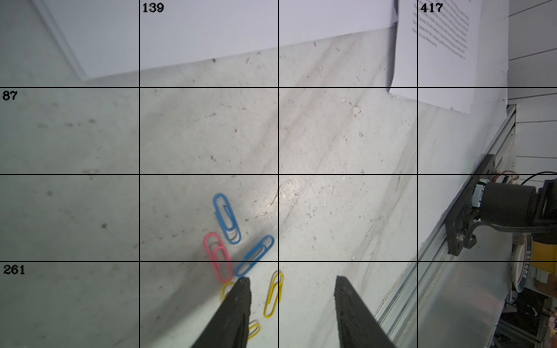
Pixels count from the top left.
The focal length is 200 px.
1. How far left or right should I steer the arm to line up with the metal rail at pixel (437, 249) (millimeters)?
211 millimeters to the right
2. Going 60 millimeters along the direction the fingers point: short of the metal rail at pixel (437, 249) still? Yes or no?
Yes
